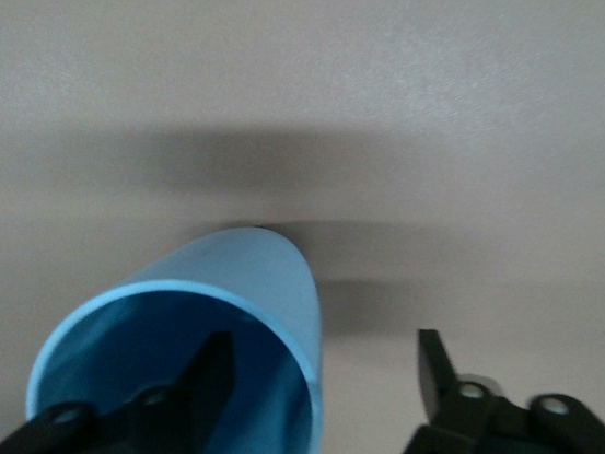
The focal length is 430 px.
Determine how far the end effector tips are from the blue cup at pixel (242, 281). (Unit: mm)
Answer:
58
